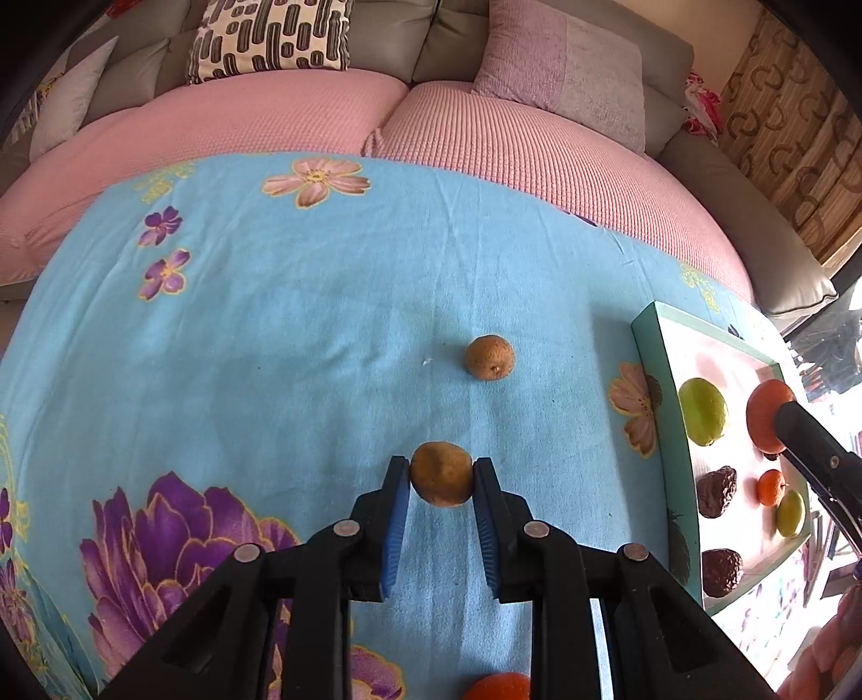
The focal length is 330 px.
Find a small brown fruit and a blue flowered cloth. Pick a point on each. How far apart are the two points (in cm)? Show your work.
Small brown fruit: pixel (442, 473), depth ≈ 11.2 cm
Blue flowered cloth: pixel (270, 334), depth ≈ 16.0 cm
Difference across the image ≈ 10.7 cm
Depth difference = 16.0 - 11.2 = 4.8 cm
Distance = √(difference across the image² + depth difference²) = √(10.7² + 4.8²) = 11.7 cm
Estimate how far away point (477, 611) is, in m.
0.123
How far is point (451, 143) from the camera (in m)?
0.321
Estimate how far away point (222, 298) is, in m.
0.161
